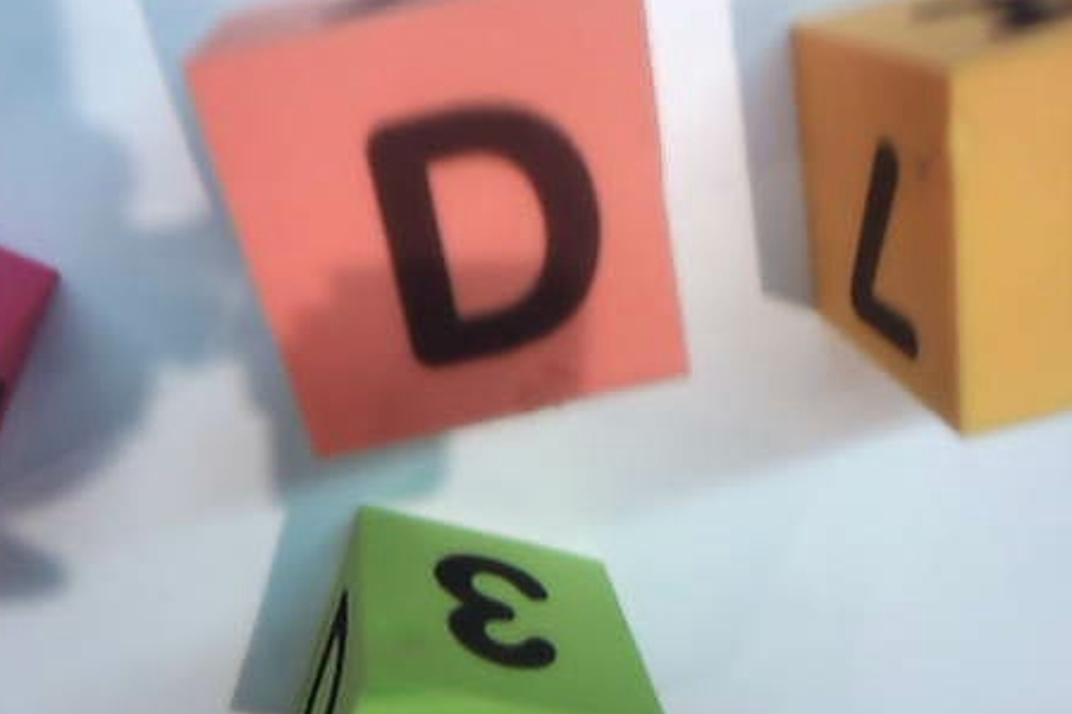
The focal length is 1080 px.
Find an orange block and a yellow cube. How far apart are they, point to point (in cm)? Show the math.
Orange block: at (433, 142), depth ≈ 12.0 cm
Yellow cube: at (994, 120), depth ≈ 12.6 cm
Gap in the image plane ≈ 6.5 cm
Depth gap = 12.6 − 12.0 = 0.6 cm
Distance = √(gap in the image plane² + depth gap²) = √(6.5² + 0.6²) = 6.5 cm
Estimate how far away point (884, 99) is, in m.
0.14
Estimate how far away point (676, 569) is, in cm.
21.2
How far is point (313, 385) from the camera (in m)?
0.13
